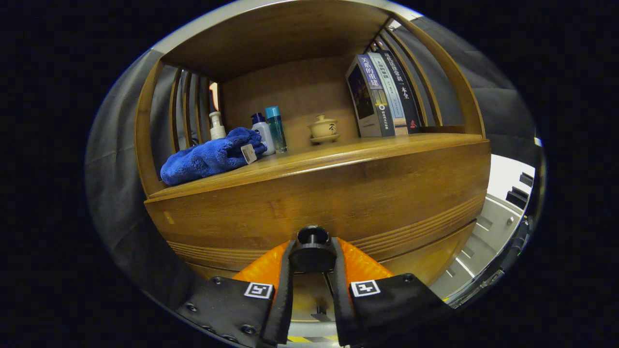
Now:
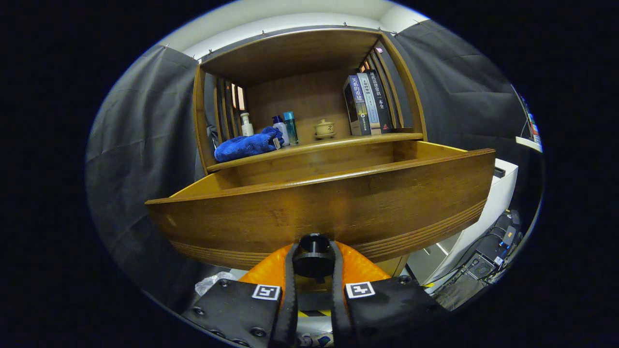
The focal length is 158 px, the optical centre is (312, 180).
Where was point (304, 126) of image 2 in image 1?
[296, 127]
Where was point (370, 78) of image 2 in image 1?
[385, 59]
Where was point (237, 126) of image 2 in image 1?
[205, 131]
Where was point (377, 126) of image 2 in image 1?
[402, 124]
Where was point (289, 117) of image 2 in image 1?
[273, 113]
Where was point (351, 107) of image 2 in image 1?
[361, 97]
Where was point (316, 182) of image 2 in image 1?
moved
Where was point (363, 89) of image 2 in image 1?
[379, 72]
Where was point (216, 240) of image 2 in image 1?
moved
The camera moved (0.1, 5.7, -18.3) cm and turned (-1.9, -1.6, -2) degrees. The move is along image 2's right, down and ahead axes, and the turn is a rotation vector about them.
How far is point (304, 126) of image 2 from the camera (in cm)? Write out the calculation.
In image 1: (296, 127)
Lens distortion: too large to triangulate
Depth by eye ≈ 67.8 cm
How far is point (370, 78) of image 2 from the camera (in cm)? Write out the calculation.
In image 1: (385, 59)
Lens distortion: too large to triangulate
Depth by eye ≈ 40.1 cm
